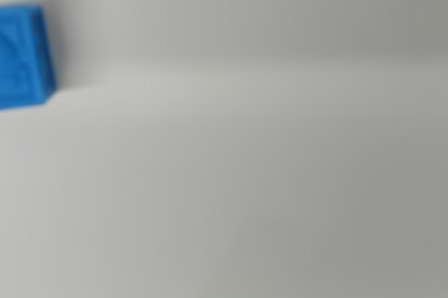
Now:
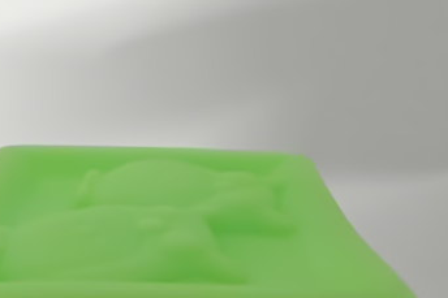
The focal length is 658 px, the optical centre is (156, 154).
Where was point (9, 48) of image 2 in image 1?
[163, 284]
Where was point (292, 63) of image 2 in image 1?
out of view
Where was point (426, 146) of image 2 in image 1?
out of view
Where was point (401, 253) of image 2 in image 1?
out of view
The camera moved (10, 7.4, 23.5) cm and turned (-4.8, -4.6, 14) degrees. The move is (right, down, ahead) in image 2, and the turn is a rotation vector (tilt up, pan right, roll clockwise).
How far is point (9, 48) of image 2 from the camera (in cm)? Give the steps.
Same point in image 1: (163, 284)
Lens distortion: small
With the camera's turn undone = (163, 284) rotated by (4.8, 4.6, -14) degrees = (240, 217)
Disparity in x = 240 - 9 = 231 px
Pixels from centre = 240 - 156 = 84 px
Depth = (focal length · move right - pixels from centre · move ahead) / disparity = (658 · 10 - 84 · 23.5) / 231 = (6580 - 1974) / 231 = 4606 / 231 = 19.9 cm
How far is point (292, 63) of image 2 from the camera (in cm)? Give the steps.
Same point in image 1: out of view, so can't triangulate
Depth by eye ≈ 20.3 cm
